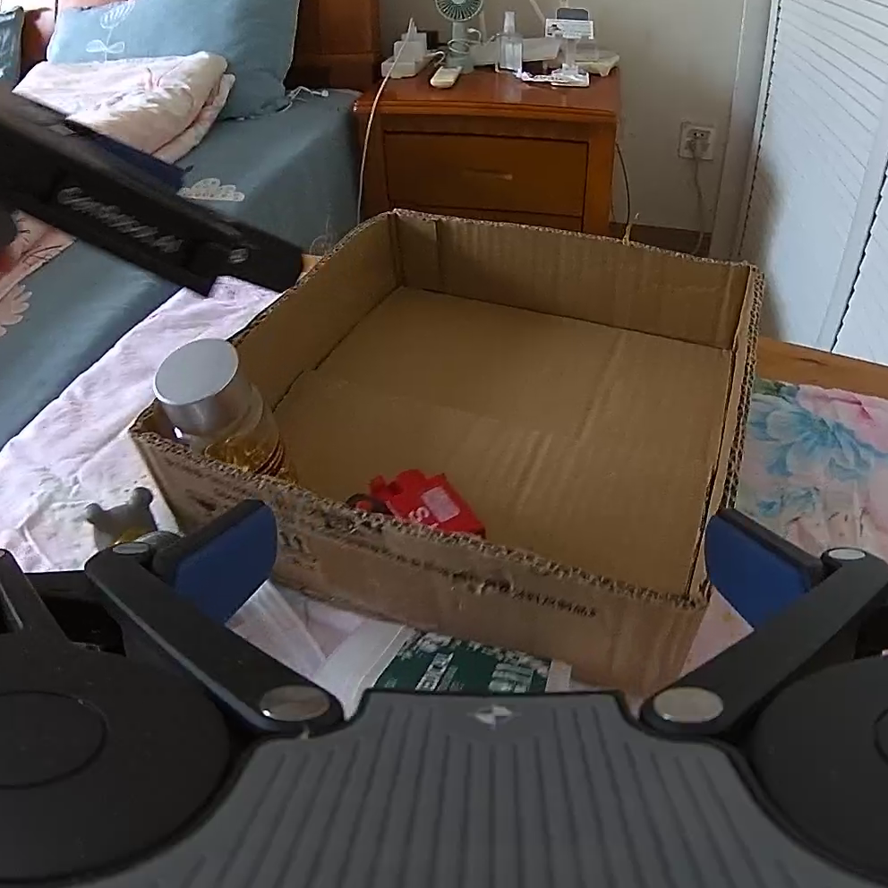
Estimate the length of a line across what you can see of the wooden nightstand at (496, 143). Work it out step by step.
Actual size ≈ 43.9 cm
Edges: (371, 133), (614, 153)
Apparent size = √((614 − 371)² + (153 − 133)²) = 244 px
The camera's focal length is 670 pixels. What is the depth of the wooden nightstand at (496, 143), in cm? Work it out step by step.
Depth = focal length × actual size / apparent size = 670 × 43.9 / 244 = 120.5 cm
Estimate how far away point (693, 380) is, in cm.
38.9
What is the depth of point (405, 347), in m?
0.421
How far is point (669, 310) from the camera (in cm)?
41.6
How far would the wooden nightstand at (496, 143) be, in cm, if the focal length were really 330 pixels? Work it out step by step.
Depth = focal length × actual size / apparent size = 330 × 43.9 / 244 = 59.4 cm
